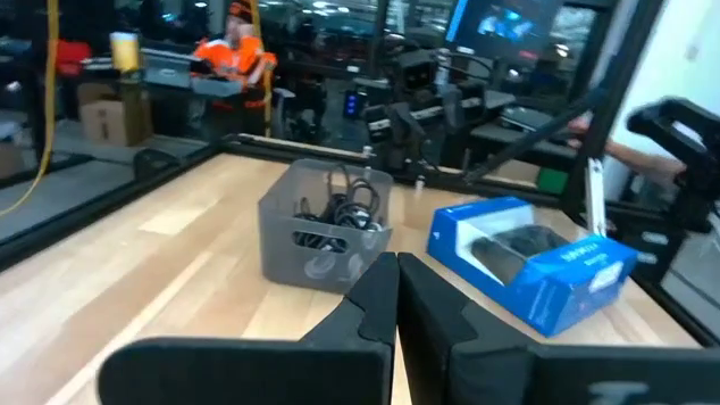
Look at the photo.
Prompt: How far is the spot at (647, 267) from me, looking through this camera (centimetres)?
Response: 77.1 cm

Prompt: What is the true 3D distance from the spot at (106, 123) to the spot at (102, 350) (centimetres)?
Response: 343.8 cm

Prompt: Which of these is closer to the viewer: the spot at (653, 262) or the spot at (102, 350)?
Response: the spot at (102, 350)

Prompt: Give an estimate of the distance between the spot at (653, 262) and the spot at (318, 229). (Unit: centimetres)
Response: 78.3 cm

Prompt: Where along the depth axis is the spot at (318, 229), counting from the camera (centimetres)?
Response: 36.0 cm

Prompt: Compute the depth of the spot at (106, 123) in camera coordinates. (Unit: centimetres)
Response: 303.5 cm

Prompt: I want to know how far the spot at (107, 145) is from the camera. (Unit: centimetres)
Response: 306.7 cm

